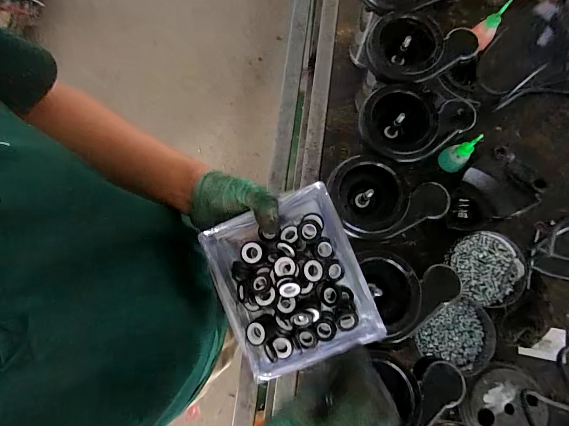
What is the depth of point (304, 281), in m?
0.319
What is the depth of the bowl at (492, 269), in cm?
58.1
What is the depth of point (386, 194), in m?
0.438
